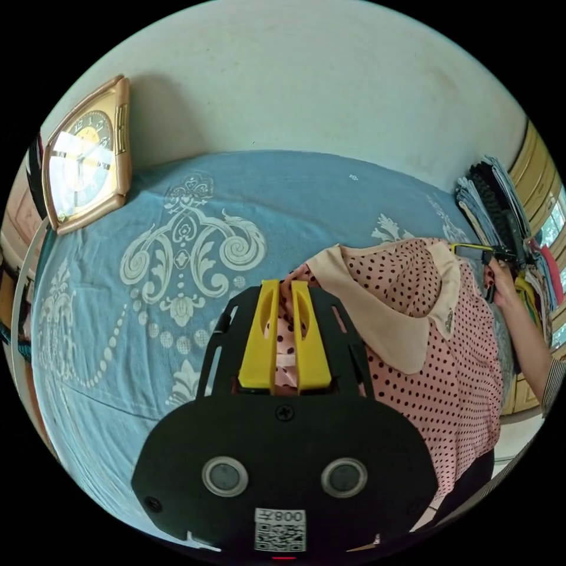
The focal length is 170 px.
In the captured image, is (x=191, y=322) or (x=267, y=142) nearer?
(x=191, y=322)

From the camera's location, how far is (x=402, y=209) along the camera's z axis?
298 mm

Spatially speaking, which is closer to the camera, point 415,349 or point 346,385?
point 346,385

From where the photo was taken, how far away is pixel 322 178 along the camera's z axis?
0.290 metres

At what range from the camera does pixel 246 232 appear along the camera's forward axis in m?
0.218

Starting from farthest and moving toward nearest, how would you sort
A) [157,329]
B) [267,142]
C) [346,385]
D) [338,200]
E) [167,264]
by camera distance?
[267,142], [338,200], [167,264], [157,329], [346,385]

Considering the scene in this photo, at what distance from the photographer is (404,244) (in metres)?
0.238

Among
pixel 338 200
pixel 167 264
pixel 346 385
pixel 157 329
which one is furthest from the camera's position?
pixel 338 200

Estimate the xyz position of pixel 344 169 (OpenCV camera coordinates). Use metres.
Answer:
(0.145, -0.286, 0.323)

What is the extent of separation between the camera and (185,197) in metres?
0.235

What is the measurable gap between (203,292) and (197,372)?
0.293ft

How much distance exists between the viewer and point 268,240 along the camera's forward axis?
21.5 centimetres

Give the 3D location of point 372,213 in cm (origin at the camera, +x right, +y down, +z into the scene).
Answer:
(16.8, -14.3, 26.9)

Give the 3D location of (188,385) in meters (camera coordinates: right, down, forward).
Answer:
(-0.098, 0.099, 0.136)

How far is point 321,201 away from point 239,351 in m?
0.272

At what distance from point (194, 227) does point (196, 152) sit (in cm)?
28.1

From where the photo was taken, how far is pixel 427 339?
6.85 inches

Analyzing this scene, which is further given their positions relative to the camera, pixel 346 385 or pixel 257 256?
pixel 257 256

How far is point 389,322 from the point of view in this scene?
0.176 metres

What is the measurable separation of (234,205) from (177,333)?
0.656 feet

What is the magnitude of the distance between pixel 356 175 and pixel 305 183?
0.519 feet

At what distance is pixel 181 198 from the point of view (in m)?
0.234

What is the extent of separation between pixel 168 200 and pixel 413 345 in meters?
0.445
